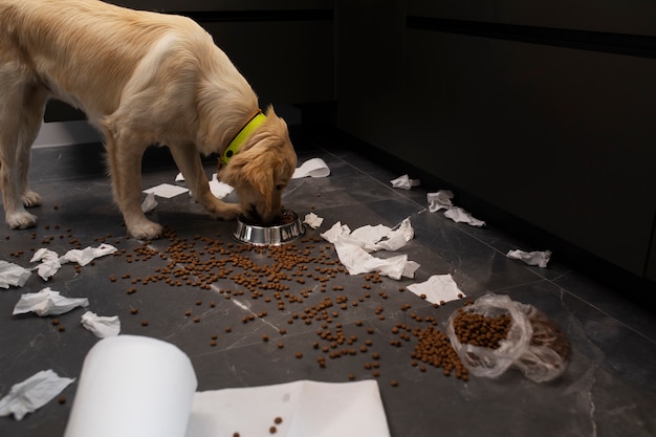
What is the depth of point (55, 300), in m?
2.408
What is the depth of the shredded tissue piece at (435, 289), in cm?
259.8
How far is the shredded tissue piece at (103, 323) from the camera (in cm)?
228.9
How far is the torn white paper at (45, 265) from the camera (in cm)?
279.2
